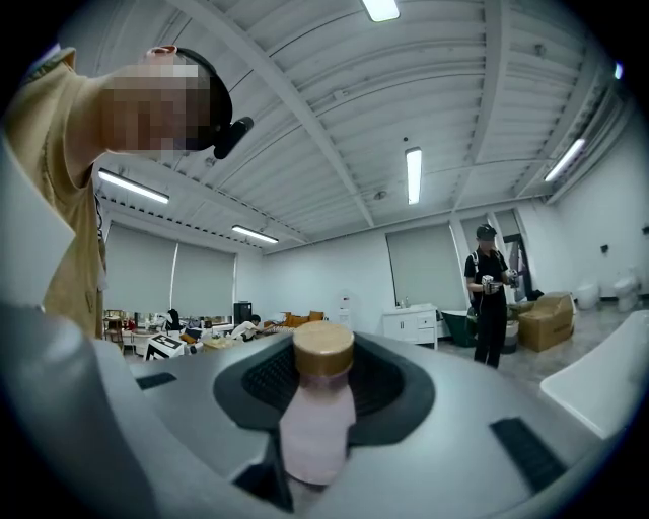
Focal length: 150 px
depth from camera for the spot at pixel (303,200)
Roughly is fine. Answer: Roughly 2.59 m from the viewpoint.
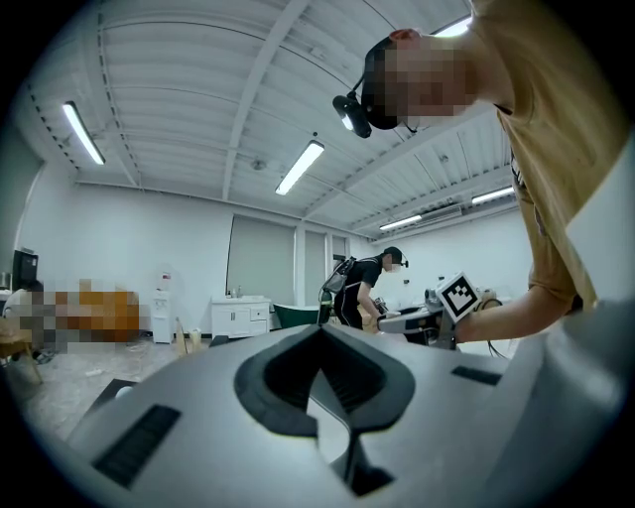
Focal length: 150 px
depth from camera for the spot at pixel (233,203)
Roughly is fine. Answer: Roughly 2.91 m from the viewpoint.
